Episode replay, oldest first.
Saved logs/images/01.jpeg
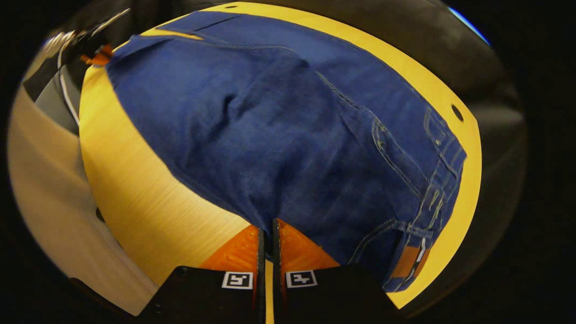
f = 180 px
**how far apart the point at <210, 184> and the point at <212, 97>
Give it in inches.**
4.3

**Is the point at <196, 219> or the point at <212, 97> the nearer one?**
point at <196, 219>

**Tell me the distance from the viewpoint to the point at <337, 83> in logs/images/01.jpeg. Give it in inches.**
7.8

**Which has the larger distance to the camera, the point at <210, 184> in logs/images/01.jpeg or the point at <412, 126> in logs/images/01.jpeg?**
point at <412, 126> in logs/images/01.jpeg

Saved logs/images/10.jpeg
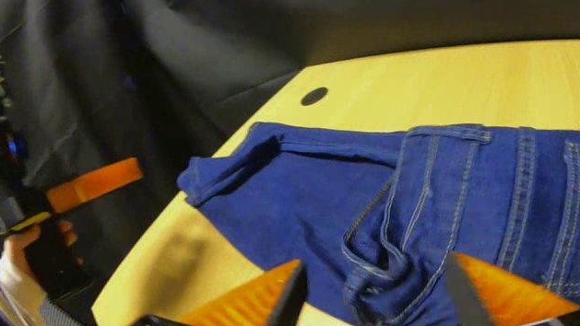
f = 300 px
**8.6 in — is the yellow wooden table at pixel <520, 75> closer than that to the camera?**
no

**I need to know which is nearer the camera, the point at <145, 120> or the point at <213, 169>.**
point at <213, 169>

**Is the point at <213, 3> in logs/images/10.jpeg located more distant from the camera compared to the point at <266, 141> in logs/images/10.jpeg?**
yes

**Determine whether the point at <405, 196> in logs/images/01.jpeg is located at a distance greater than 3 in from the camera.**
yes

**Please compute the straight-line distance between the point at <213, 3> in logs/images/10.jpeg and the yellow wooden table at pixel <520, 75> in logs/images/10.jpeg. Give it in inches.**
24.5

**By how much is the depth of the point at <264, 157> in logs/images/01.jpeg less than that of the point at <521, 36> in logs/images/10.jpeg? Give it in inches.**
6.3

